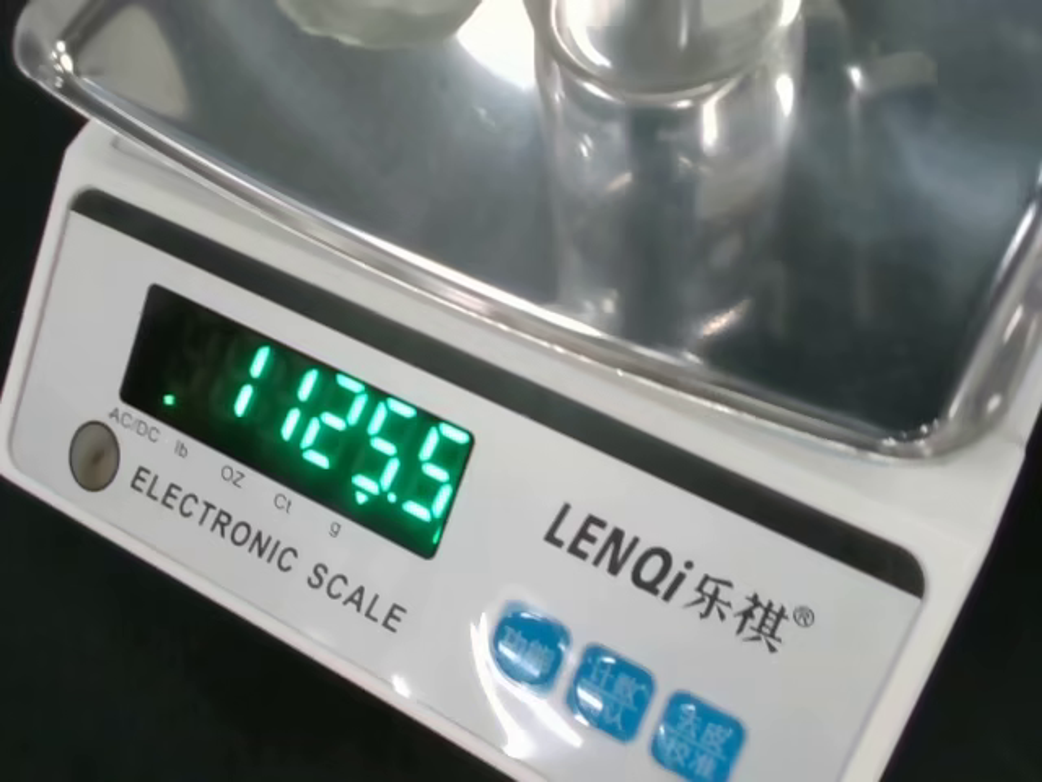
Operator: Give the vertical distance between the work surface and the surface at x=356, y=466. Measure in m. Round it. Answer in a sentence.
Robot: Relative to the work surface, the height of the surface at x=356, y=466 is 0.04 m.
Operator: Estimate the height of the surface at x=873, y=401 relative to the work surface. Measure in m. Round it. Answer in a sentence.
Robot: Measured up from the work surface, the surface at x=873, y=401 is at 0.07 m.
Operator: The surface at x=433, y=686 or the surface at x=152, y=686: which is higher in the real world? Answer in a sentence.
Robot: Of the surface at x=433, y=686 and the surface at x=152, y=686, the surface at x=433, y=686 is higher.
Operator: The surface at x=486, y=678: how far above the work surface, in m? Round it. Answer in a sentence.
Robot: The surface at x=486, y=678 is 0.03 m above the work surface.
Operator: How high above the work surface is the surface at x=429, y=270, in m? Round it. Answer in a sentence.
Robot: The surface at x=429, y=270 is 0.07 m above the work surface.
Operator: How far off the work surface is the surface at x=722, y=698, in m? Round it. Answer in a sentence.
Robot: Relative to the work surface, the height of the surface at x=722, y=698 is 0.04 m.
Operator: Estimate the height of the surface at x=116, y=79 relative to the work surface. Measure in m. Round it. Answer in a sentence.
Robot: Measured up from the work surface, the surface at x=116, y=79 is at 0.07 m.
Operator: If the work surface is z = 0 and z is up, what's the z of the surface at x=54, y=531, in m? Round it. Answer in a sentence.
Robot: Relative to the work surface, the height of the surface at x=54, y=531 is 0.00 m.
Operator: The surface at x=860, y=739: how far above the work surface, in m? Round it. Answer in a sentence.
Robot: Relative to the work surface, the height of the surface at x=860, y=739 is 0.04 m.
